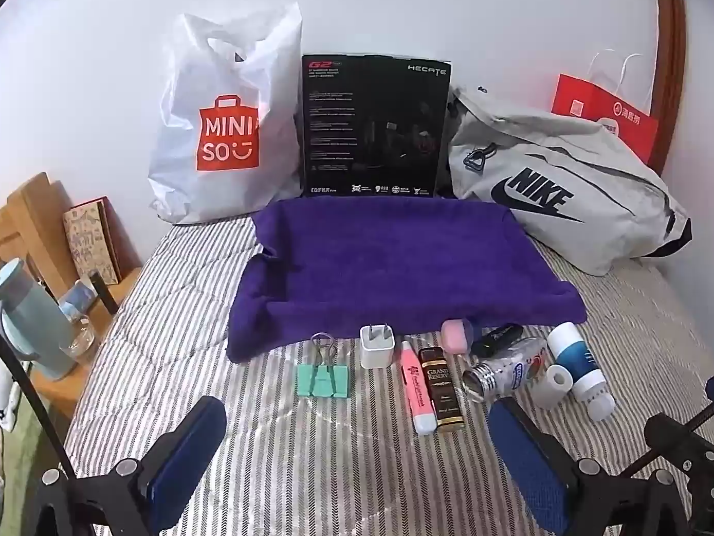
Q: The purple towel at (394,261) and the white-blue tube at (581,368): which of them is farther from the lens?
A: The purple towel.
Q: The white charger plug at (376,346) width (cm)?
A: 2.9 centimetres.
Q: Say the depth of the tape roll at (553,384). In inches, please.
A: 8.9 inches.
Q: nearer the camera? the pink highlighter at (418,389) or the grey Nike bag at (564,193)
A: The pink highlighter.
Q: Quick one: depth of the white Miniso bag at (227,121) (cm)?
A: 32.2 centimetres.
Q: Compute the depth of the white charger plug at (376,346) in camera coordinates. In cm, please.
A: 25.7 centimetres.
